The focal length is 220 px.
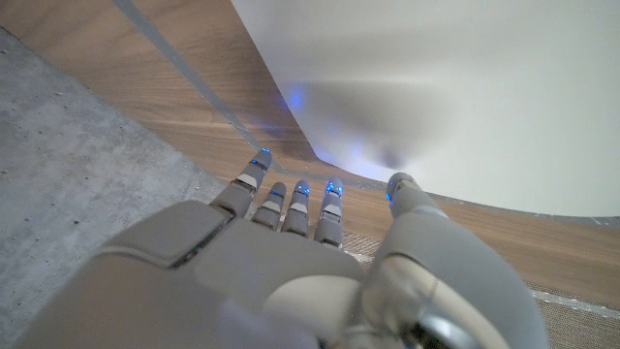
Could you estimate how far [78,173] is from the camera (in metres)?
0.30

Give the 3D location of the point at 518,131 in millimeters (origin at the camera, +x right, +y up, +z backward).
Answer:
(111, 25, -117)

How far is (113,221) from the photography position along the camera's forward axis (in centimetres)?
33.0

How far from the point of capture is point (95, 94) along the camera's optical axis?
304 millimetres

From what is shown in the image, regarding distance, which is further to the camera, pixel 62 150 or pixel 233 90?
pixel 62 150

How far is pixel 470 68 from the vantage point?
0.10 meters

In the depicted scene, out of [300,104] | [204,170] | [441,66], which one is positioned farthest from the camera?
[204,170]

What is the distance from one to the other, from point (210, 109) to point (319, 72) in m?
0.14

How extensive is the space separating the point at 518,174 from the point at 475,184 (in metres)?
0.03

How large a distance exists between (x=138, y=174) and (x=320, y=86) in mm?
359

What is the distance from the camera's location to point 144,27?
153 millimetres

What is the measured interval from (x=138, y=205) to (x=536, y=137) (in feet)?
1.55

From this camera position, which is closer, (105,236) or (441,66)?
(441,66)

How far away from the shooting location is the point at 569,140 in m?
0.11

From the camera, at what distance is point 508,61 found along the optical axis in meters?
0.09

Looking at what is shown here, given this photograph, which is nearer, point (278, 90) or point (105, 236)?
point (278, 90)

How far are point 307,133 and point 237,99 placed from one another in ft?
0.22

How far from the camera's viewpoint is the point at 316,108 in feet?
0.53

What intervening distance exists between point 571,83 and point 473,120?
3.6 cm

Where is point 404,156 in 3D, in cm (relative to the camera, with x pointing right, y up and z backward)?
(7.2, 1.9, -17.2)

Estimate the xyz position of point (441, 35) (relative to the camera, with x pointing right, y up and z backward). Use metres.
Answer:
(0.054, 0.057, -0.092)

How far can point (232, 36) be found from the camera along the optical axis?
13.3 centimetres

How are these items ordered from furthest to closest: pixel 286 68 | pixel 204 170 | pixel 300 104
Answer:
pixel 204 170 → pixel 300 104 → pixel 286 68
